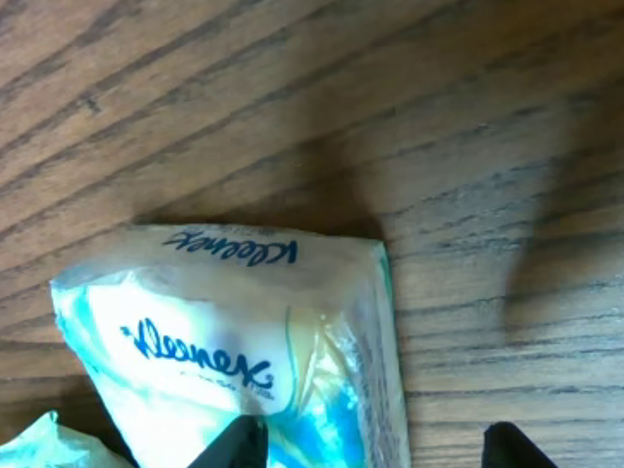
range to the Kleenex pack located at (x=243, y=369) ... 9cm
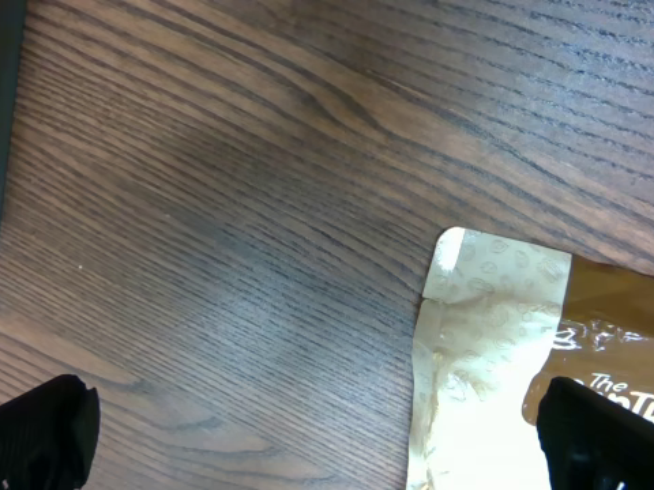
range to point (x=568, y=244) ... 16cm
